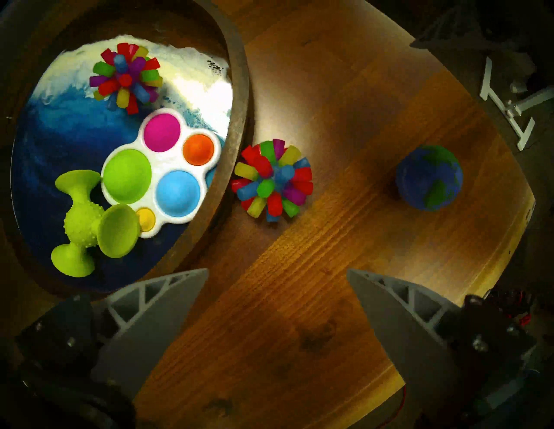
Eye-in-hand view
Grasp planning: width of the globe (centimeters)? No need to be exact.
approximately 6 cm
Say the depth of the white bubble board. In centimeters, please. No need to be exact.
approximately 21 cm
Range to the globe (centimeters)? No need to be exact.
approximately 17 cm
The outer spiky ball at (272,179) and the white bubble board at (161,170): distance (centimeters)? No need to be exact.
approximately 12 cm
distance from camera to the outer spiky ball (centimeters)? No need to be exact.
approximately 17 cm
